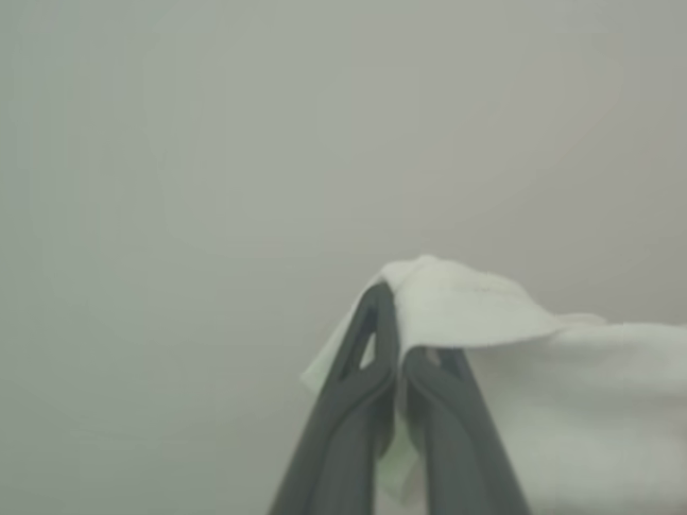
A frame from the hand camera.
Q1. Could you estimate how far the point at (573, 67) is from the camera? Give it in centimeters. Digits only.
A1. 37.3

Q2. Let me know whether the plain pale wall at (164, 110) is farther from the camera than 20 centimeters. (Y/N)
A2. Y.

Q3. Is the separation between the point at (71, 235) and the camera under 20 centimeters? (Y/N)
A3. N.

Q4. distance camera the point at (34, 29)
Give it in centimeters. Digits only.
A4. 35.4

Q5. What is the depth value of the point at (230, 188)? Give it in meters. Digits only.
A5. 0.383

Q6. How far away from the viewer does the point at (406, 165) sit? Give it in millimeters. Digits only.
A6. 385

